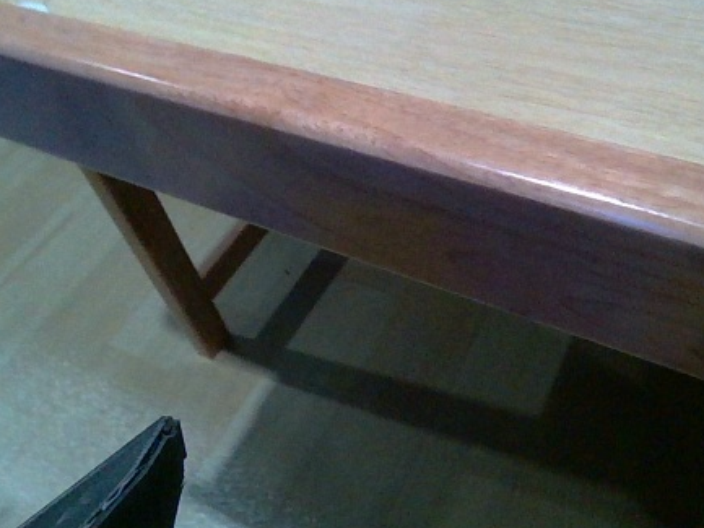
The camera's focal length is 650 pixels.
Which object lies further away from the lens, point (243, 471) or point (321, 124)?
Point (243, 471).

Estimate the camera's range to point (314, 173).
Around 6.3 inches.

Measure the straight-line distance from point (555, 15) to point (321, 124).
Around 3.9 inches.

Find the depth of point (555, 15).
Around 7.9 inches.

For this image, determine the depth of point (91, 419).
Around 35.6 inches.

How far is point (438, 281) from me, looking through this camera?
Around 6.5 inches.

